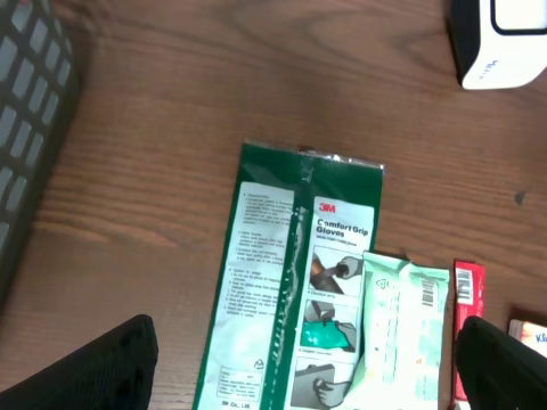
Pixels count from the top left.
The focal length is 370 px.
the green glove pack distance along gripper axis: 7.7 inches.
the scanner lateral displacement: 7.7 inches to the right.
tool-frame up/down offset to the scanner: 2.4 inches up.
